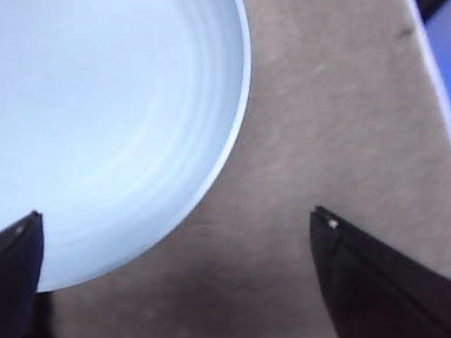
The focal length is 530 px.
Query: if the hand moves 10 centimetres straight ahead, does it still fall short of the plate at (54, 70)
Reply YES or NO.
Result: YES
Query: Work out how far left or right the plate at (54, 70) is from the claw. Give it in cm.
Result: left 6.0
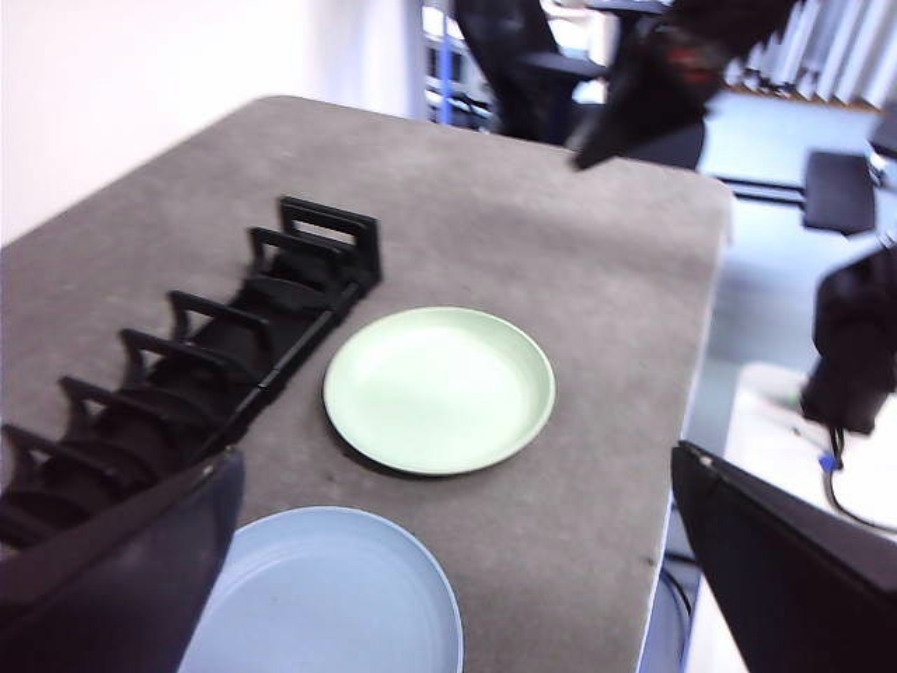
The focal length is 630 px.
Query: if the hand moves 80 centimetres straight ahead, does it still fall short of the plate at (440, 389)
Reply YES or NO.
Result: NO
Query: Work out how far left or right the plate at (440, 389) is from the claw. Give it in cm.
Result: left 1.7
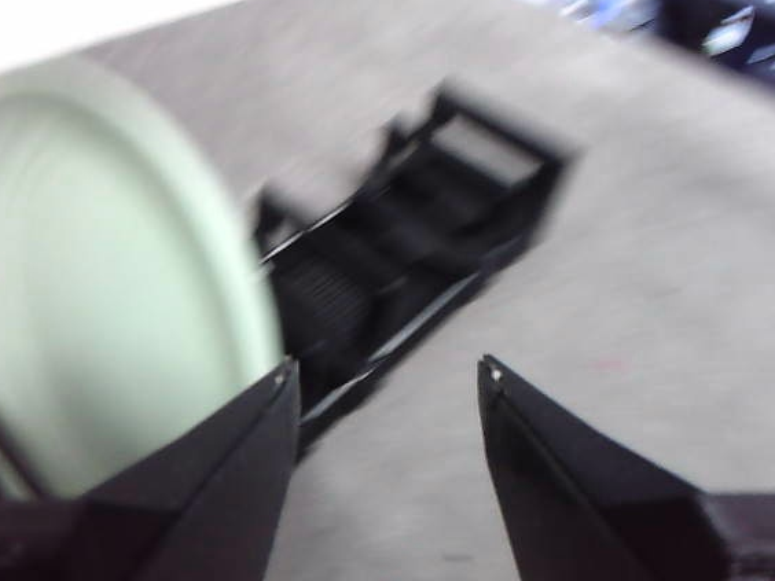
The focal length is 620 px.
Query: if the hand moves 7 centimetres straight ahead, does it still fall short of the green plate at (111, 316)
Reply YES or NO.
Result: YES
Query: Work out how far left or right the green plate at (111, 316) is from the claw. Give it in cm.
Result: left 11.3
